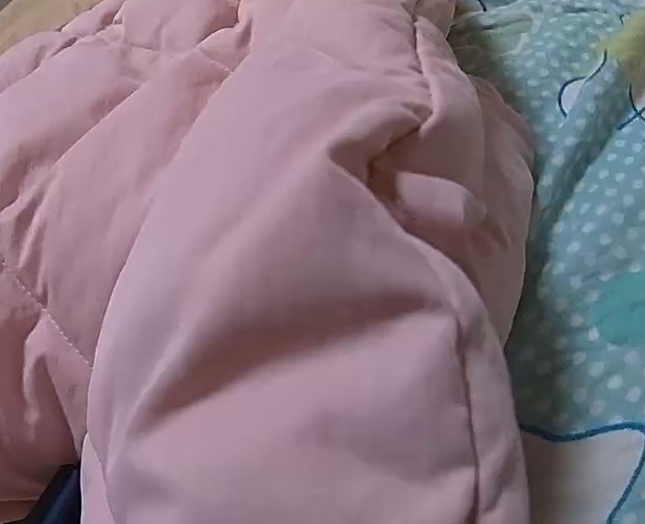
Operator: Give the depth of the spot at (429, 168) relative to the camera.
(A) 28.7 inches
(B) 3.3 inches
(C) 14.0 inches
(D) 6.8 inches
Robot: B
Operator: Give the depth of the spot at (319, 300) relative to the camera.
(A) 2.6 inches
(B) 7.5 inches
(C) 4.4 inches
(D) 1.5 inches
Robot: A
Operator: Give the depth of the spot at (299, 403) relative to the camera.
(A) 8.3 inches
(B) 4.5 inches
(C) 2.4 inches
(D) 1.3 inches
Robot: C
